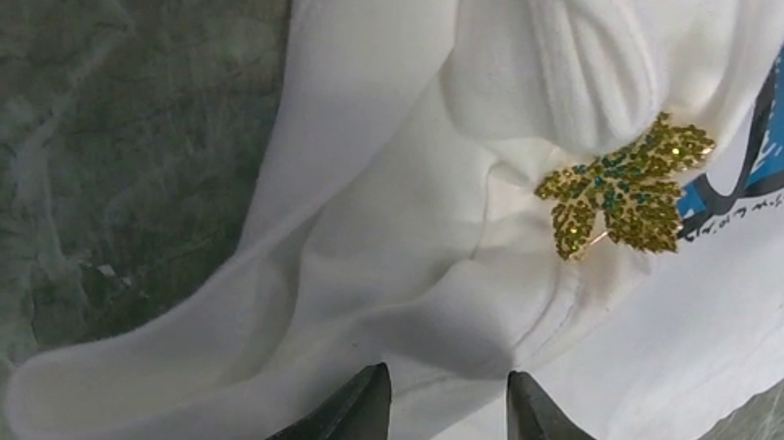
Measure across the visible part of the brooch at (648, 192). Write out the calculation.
Physical size ≈ 4.0 cm
Endpoints: (555, 244), (705, 161)
Size in pixels = √((705 - 555)² + (244 - 161)²) = 171 px
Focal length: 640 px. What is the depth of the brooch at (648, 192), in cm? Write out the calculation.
Distance from the camera = focal length · physical size / size in pixels = 640 · 4.0 / 171 = 15.0 cm
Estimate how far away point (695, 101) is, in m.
0.144
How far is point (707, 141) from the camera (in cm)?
14.6
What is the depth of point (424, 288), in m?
0.157
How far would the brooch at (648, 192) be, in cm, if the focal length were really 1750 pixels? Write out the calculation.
Distance from the camera = focal length · physical size / size in pixels = 1750 · 4.0 / 171 = 40.9 cm
